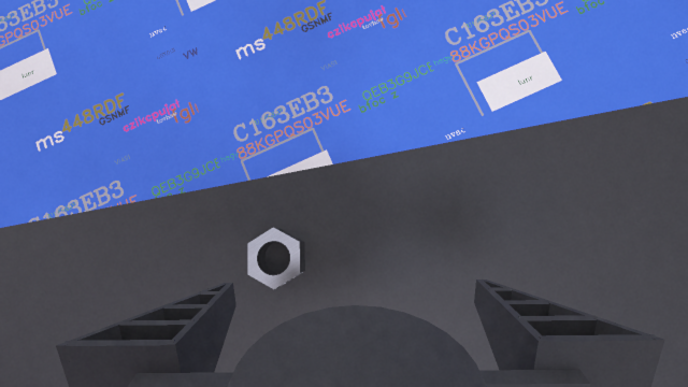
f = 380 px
Measured sideways from the fingers, the position of the spot at (646, 131) is 0.183 meters to the right.
The gripper's remaining advance to be level with the nut is 0.071 meters.
The spot at (76, 16) lies roughly 0.294 meters from the fingertips.
To reach the nut, the hand has to go left.
In the gripper's frame, the spot at (646, 131)'s up/down displacement from the approach line is 0.051 meters up.
